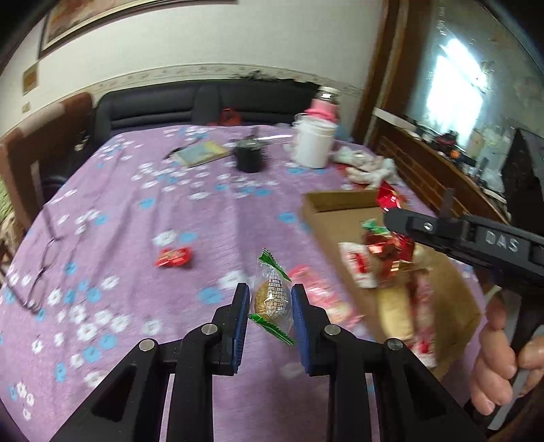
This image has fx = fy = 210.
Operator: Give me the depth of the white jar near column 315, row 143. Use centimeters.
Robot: About 41.4 cm from the camera.
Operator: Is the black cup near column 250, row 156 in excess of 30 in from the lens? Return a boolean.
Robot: False
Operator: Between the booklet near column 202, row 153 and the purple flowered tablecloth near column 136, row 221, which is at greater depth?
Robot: The booklet lies farther out.
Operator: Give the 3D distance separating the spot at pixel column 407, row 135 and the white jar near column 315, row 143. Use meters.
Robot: Roughly 0.916 m.
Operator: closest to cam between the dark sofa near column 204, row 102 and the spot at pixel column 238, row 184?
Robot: The spot at pixel column 238, row 184 is closer to the camera.
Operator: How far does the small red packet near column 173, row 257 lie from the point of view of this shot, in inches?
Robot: The depth is 8.7 in.
